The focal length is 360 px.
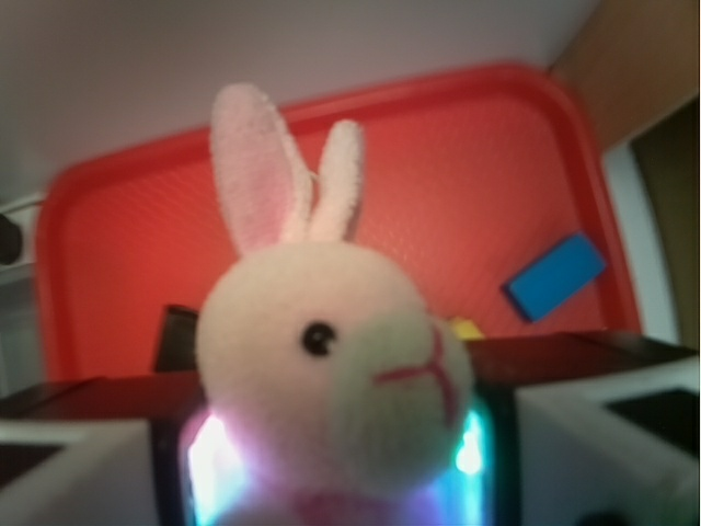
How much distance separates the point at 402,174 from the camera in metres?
0.25

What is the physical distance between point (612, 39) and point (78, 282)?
1.277ft

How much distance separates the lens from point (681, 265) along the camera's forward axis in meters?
0.23

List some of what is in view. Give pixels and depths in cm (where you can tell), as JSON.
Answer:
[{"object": "pink bunny", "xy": [328, 362]}, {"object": "red tray", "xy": [131, 241], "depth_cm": 25.6}]

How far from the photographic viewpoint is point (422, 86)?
248mm

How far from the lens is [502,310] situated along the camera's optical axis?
0.768 ft

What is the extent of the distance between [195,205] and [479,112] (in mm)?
212

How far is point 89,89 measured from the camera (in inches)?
8.37

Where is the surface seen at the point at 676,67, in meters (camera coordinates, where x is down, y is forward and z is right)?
(-0.103, 0.159, 0.177)

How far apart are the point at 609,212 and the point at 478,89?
120mm

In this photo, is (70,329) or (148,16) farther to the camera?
(70,329)

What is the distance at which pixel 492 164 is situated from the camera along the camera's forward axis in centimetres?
24.5

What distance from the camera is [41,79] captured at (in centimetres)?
19.6

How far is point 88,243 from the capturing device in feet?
0.85

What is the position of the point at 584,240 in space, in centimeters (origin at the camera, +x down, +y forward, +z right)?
(-1.8, 22.3, 16.1)

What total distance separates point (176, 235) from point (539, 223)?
0.823 ft

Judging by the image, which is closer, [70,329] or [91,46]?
[91,46]

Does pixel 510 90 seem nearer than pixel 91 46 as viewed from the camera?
No
